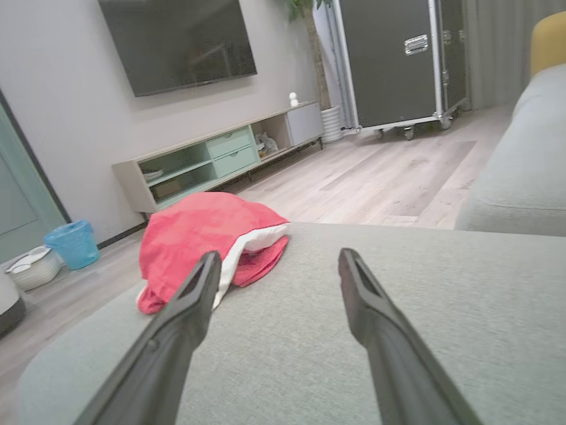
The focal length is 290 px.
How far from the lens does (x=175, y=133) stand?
2.315 metres

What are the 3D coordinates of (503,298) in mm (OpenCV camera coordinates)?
(185, 72, 239)

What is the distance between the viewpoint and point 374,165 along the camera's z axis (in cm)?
208.3

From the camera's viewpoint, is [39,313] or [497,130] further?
[497,130]

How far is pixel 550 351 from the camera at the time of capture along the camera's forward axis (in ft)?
0.604

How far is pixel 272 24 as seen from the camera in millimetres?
3025

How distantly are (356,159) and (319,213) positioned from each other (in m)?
1.012

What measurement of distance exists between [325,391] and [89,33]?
244.0 centimetres

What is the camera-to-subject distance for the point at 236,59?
2613mm

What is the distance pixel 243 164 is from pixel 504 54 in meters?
2.628

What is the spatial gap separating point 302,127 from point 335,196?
4.409 feet

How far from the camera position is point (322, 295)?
12.02 inches

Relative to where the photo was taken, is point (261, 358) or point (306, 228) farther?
point (306, 228)

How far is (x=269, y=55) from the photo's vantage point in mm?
3016

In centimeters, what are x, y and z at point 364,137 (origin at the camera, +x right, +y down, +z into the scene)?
(84.6, -77.0, 310.8)

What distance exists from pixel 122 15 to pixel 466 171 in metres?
2.290

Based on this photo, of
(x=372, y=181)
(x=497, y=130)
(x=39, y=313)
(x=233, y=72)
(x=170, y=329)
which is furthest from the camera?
(x=233, y=72)

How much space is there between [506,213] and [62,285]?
6.398 ft

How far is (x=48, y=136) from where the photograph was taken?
5.632 feet

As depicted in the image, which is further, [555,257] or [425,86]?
[425,86]

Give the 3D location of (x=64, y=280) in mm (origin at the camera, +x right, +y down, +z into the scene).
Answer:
(-1274, 392, 1614)

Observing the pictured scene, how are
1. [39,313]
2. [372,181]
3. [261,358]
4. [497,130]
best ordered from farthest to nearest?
1. [497,130]
2. [372,181]
3. [39,313]
4. [261,358]

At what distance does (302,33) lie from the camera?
3346mm
